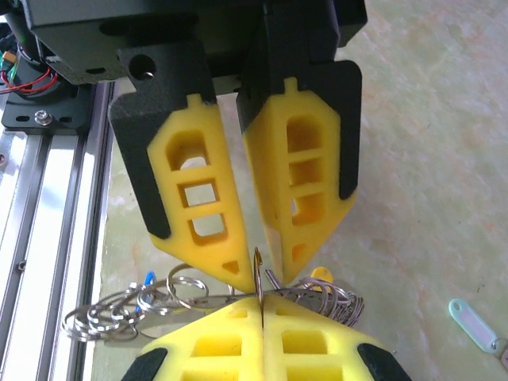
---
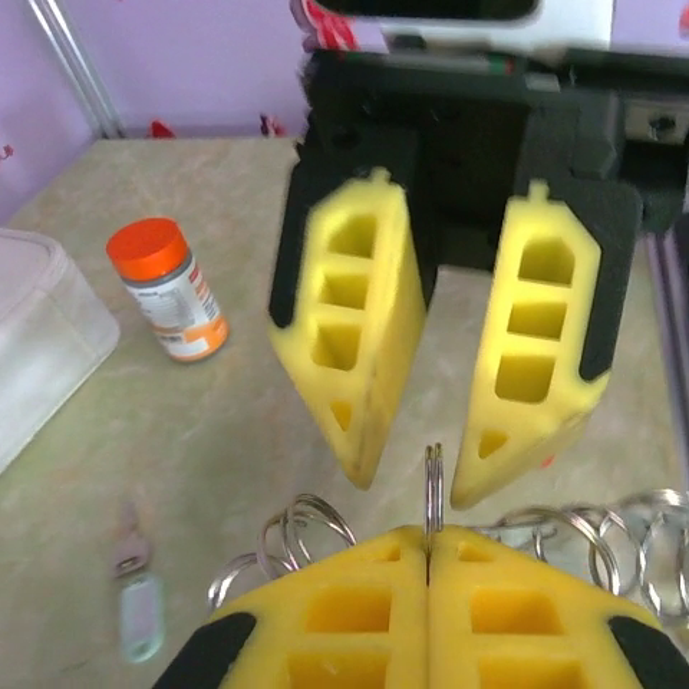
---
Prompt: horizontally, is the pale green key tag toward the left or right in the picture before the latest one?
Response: Right.

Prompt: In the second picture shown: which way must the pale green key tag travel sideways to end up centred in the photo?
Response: Right.

